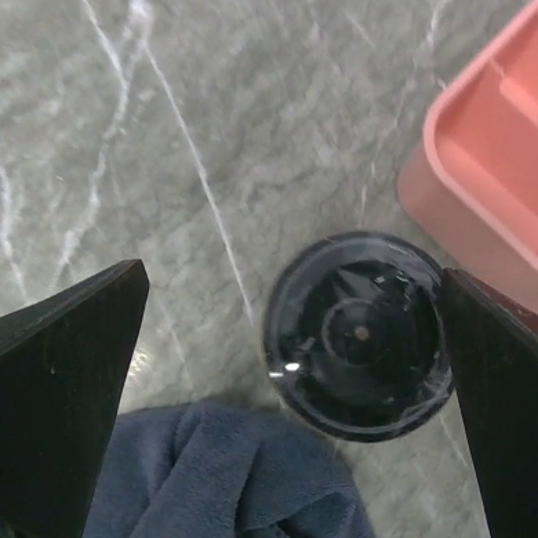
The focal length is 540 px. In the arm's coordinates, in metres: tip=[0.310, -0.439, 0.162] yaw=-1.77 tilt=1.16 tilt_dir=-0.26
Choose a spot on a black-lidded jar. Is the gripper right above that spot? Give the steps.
Black-lidded jar: pixel (357, 335)
Going straight down, the gripper lands at: (288, 283)
Gap right in the image ≈ 0.020 m
Gap up in the image ≈ -0.015 m
Image right, in the arm's axes = (cos(yaw), sin(yaw)) = (cos(-1.77), sin(-1.77)) = (-0.198, -0.980)
Image up, in the arm's axes = (-sin(yaw), cos(yaw)) = (0.980, -0.198)
Move = gap right × image right + gap up × image up = 0.020 × (-0.198, -0.980) + (-0.015) × (0.980, -0.198) = (-0.019, -0.017) m
New position = tip + move = (0.310, -0.439) + (-0.019, -0.017) = (0.291, -0.456) m
Length of the move = √((-0.019)² + (-0.017)²) = 0.025 m
Lined up (within 0.02 m)? 0.025 ≥ 0.02, so no
